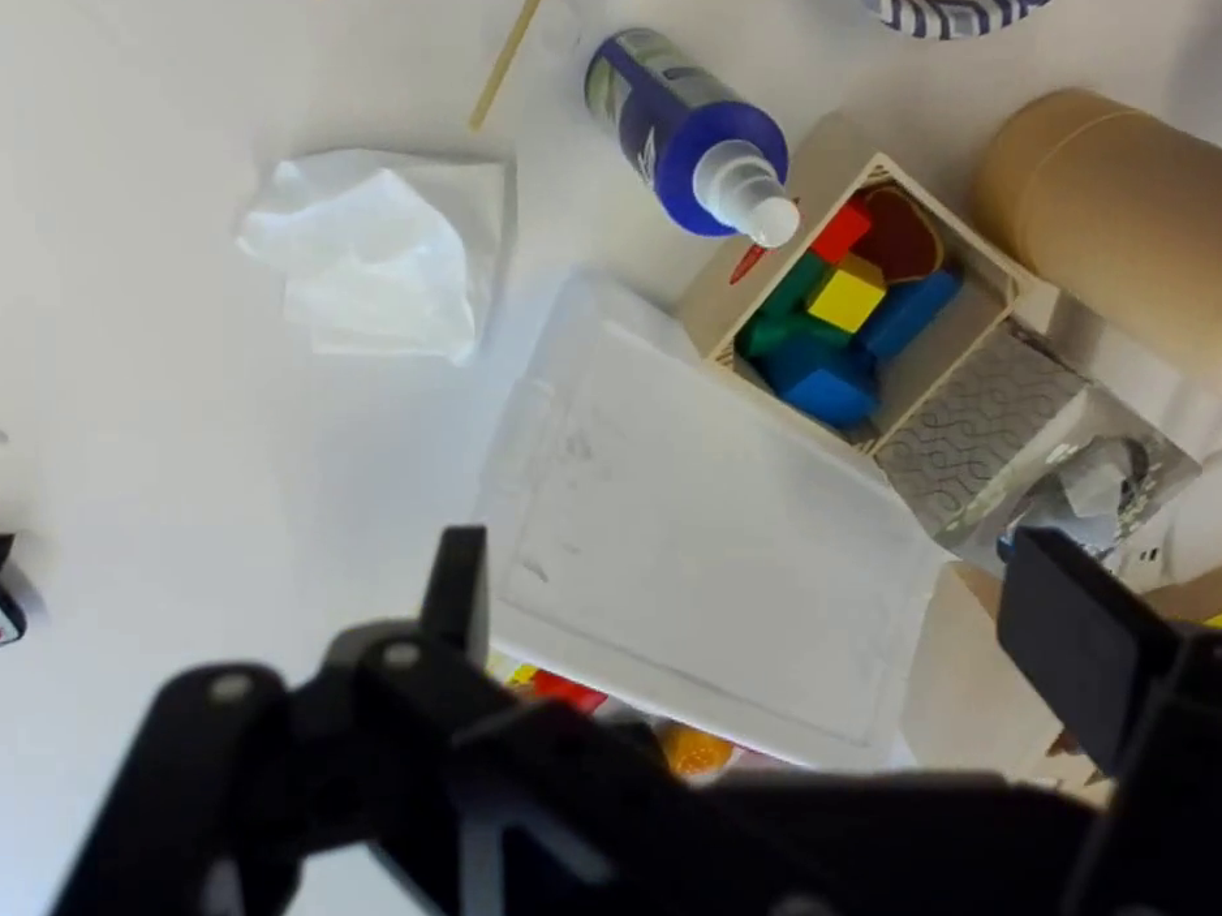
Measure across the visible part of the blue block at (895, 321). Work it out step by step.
True size ≈ 6.1 cm
Opposite edges: (868, 352), (942, 270)
Size in the image = √((942 − 868)² + (352 − 270)²) = 110 px
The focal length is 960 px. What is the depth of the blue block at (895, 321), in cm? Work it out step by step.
Distance from the camera = focal length × true size / size in the image = 960 × 6.1 / 110 = 53.2 cm
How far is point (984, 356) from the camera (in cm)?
53.6
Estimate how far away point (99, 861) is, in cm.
8.3
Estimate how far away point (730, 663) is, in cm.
57.6
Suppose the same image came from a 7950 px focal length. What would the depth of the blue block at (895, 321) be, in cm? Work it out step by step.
Distance from the camera = focal length × true size / size in the image = 7950 × 6.1 / 110 = 440.9 cm
